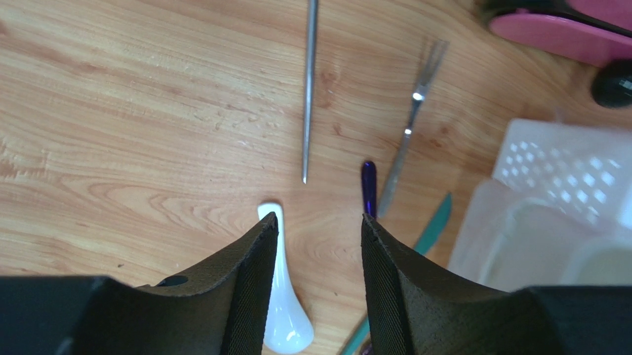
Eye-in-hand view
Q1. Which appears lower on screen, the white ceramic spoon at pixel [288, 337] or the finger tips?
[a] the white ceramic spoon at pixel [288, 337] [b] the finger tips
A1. [a] the white ceramic spoon at pixel [288, 337]

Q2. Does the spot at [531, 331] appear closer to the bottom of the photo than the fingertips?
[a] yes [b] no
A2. [a] yes

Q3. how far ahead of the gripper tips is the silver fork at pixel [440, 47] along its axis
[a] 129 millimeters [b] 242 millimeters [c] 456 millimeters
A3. [a] 129 millimeters

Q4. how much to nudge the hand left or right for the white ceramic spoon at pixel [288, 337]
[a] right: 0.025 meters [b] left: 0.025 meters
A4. [b] left: 0.025 meters

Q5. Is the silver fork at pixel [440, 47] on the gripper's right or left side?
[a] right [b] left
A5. [a] right

